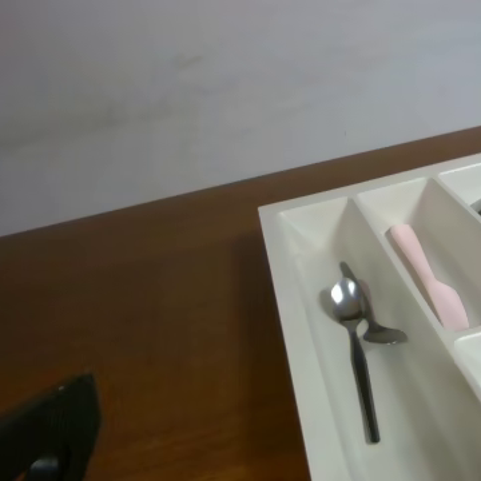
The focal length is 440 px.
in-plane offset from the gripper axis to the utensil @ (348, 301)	Right by 3.4 cm and down by 12.1 cm
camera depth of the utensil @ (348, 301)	34.3 cm
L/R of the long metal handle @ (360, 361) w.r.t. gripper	Right
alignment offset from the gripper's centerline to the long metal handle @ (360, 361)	Right by 3.9 cm and down by 14.2 cm
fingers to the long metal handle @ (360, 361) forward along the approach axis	17.1 cm
